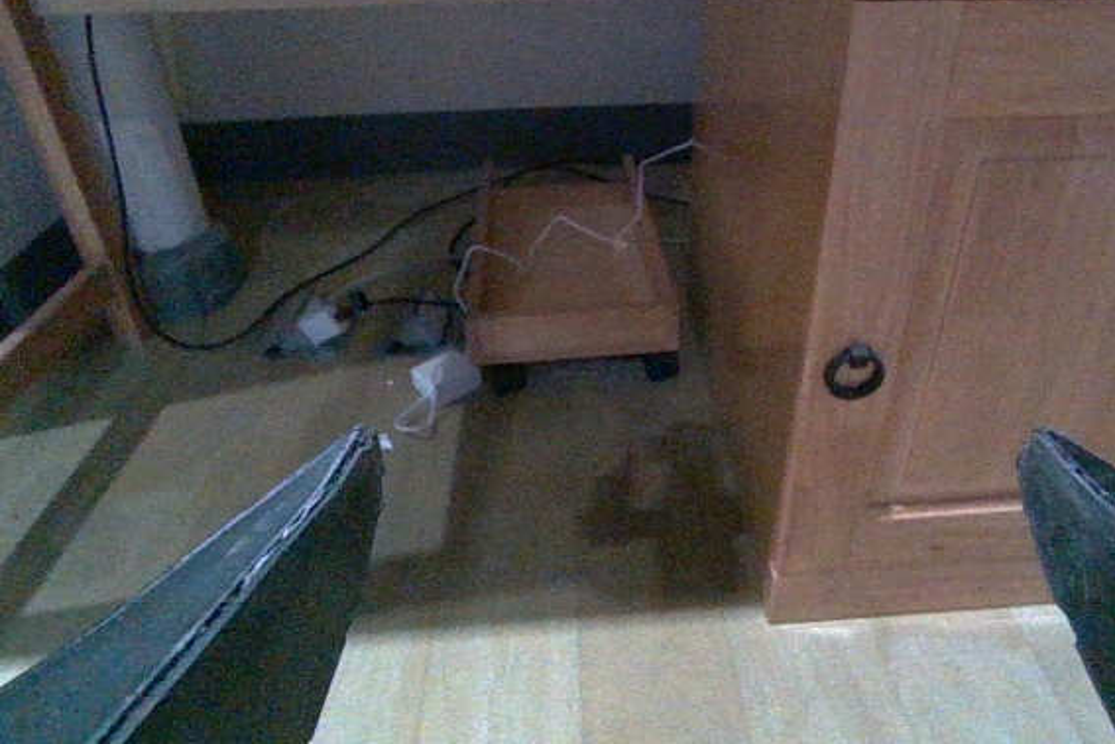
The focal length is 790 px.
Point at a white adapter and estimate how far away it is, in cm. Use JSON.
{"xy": [447, 374], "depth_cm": 98.3}
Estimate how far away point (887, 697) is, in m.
0.630
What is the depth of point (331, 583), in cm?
8.6
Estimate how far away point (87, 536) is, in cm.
78.7
